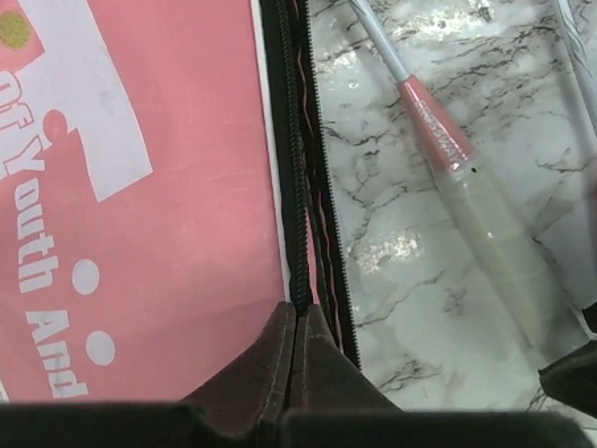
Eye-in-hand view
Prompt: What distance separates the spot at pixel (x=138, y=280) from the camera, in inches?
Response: 7.2

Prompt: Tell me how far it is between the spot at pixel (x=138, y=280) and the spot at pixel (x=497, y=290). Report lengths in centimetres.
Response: 18.0

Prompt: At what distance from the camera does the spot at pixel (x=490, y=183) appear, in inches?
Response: 9.8

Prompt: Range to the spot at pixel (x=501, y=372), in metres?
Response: 0.274

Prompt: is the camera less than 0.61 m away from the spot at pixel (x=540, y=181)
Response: Yes.

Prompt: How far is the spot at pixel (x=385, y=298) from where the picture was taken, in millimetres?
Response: 258

